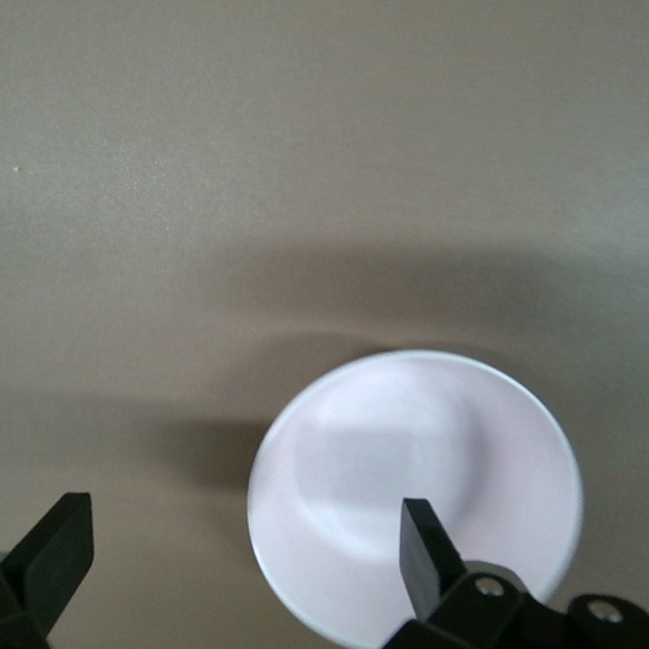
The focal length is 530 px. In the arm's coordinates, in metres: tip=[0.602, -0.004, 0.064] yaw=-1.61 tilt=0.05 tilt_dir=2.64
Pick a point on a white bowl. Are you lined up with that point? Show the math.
White bowl: pixel (394, 426)
Where the gripper would land: (254, 487)
Gap right in the picture ≈ 0.059 m
Gap up in the picture ≈ 0.011 m
Picture right, in the arm's axes = (cos(yaw), sin(yaw)) = (cos(-1.61), sin(-1.61)) = (-0.039, -0.999)
Picture up, in the arm's axes = (-sin(yaw), cos(yaw)) = (0.999, -0.039)
Move = gap right × picture right + gap up × picture up = 0.059 × (-0.039, -0.999) + 0.011 × (0.999, -0.039) = (0.009, -0.059) m
Goal = tip + move = (0.602, -0.004) + (0.009, -0.059) = (0.611, -0.063) m
Distance to move = √(0.009² + (-0.059)²) = 0.060 m
Lined up (within 0.02 m)? 0.060 ≥ 0.02, so no
